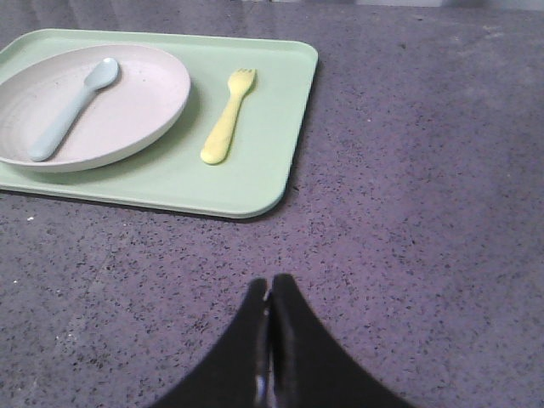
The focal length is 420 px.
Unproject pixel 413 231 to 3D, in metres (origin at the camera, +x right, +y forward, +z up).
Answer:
(0.105, 0.306, -0.027)

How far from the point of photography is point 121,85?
0.45 metres

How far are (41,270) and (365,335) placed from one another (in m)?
0.23

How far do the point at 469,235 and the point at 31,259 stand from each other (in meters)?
0.32

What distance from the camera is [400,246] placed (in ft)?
0.98

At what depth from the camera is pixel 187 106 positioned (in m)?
0.43

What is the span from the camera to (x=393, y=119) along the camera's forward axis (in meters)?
0.40

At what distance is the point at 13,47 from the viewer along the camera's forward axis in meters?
0.52

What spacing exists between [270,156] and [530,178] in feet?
0.69

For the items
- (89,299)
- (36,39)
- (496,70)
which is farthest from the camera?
(36,39)

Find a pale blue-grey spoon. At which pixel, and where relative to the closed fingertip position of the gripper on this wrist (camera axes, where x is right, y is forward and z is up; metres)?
(72,105), offset (-0.196, 0.298, 0.119)

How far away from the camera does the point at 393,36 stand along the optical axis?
0.51 meters

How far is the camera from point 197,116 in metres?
0.41

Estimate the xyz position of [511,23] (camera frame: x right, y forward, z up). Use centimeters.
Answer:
(29.5, 51.5, 20.9)

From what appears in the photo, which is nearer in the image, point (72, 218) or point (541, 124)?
point (72, 218)

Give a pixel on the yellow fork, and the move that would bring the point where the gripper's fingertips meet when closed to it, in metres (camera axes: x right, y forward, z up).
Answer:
(228, 127), offset (-0.042, 0.276, 0.094)

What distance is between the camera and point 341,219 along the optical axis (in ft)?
1.04

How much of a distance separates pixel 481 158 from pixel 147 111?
31.0 cm

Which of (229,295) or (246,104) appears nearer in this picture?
(229,295)
